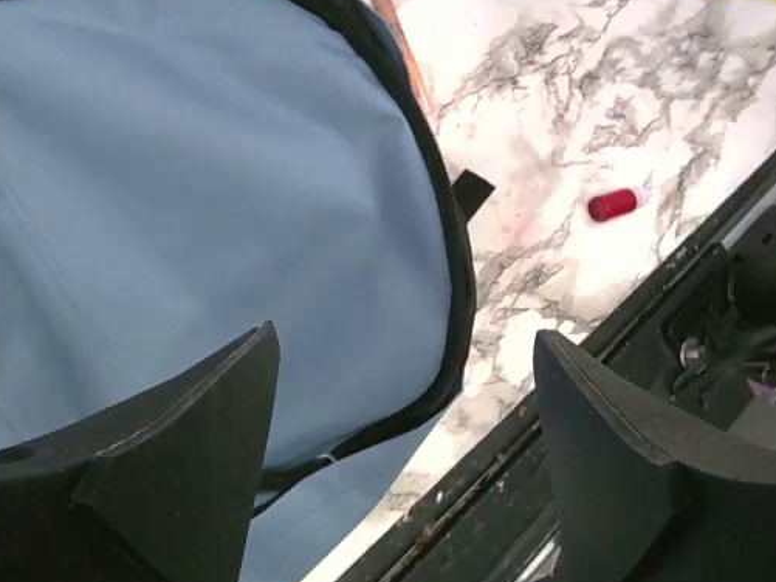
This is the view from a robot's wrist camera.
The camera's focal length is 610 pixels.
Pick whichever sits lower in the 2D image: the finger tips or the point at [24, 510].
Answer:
The point at [24, 510] is lower in the 2D image.
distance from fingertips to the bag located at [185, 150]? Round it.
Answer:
I estimate 17 centimeters.
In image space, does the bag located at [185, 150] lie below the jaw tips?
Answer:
No.
